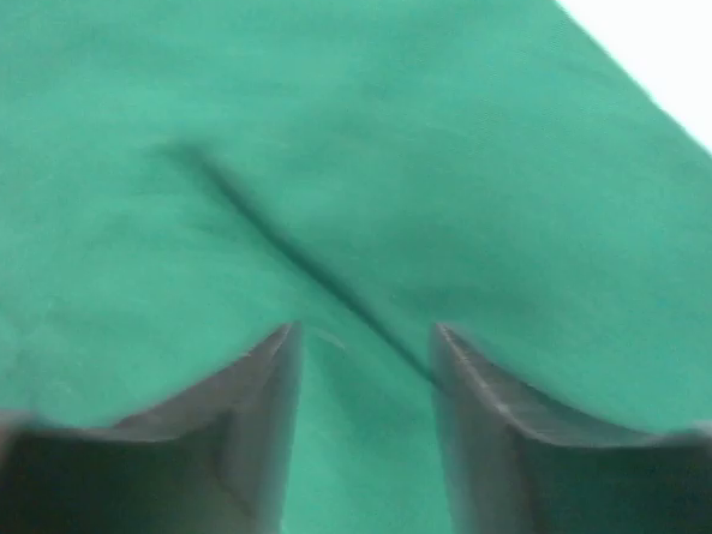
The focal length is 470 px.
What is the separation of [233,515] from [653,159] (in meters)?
0.18

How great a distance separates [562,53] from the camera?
0.560 feet

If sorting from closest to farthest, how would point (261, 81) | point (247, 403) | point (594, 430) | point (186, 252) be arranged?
point (594, 430) → point (247, 403) → point (261, 81) → point (186, 252)

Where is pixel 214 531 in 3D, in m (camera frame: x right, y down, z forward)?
(-0.021, 0.040, 0.070)

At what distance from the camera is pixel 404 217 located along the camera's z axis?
0.19 m

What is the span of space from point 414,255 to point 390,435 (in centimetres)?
8.3

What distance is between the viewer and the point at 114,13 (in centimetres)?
20.7

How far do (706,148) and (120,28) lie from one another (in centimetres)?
24.0

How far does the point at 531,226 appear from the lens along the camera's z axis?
0.599 ft

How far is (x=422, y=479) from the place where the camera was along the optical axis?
211 millimetres

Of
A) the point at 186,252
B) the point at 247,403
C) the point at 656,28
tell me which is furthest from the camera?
the point at 186,252

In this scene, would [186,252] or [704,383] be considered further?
[186,252]

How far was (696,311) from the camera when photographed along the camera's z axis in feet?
0.57

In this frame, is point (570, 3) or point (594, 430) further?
point (570, 3)

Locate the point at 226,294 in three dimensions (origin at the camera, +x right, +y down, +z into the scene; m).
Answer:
(-0.059, 0.013, 0.217)

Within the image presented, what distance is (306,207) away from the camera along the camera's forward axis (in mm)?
202

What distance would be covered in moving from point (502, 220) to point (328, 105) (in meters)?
0.08

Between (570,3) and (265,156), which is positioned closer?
(570,3)

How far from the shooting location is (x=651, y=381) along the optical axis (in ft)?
0.60

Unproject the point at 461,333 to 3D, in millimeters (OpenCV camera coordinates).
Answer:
(44, 28, 196)

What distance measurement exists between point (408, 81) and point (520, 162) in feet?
0.17

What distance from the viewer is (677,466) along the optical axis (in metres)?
0.04

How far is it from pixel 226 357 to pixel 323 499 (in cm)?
8.3
